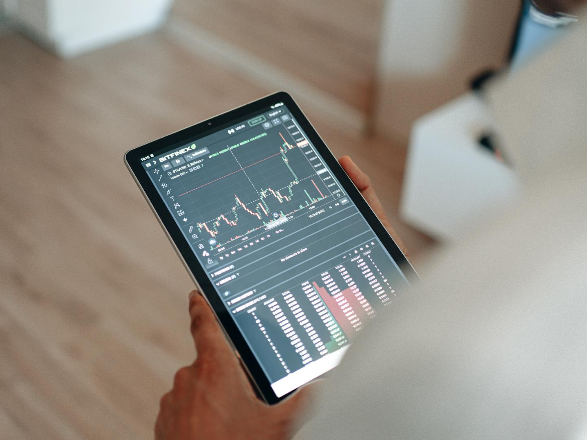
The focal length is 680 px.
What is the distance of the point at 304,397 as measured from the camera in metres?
0.54

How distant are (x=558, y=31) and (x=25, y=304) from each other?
1.82 metres

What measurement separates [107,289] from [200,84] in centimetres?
107

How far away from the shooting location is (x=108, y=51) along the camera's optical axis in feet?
9.38

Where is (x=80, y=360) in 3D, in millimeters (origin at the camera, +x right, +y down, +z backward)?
(-526, 348, -1701)

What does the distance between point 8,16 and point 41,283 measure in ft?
5.11

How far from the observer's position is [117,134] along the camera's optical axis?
2.40m

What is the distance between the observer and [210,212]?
782 mm

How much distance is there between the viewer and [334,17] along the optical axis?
246cm

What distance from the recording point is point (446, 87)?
6.97 ft

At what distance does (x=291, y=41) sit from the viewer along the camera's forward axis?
2614 mm

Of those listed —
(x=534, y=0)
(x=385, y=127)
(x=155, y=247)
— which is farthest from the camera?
(x=385, y=127)

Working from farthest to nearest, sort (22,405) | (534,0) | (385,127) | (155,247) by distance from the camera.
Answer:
(385,127), (155,247), (22,405), (534,0)

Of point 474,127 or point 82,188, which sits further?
point 82,188

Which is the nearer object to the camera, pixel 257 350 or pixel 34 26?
pixel 257 350

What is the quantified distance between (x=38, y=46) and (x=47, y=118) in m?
0.56

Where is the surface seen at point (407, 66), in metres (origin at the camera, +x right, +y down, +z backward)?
(0.37, -0.51, -2.21)

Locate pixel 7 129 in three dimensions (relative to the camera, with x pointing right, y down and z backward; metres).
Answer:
(-0.99, -0.31, -2.40)

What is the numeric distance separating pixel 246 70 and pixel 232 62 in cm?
9

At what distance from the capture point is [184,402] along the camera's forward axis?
60 cm

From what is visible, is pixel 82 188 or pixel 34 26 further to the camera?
pixel 34 26

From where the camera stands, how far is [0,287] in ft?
6.09

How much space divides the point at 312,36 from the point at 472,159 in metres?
1.04
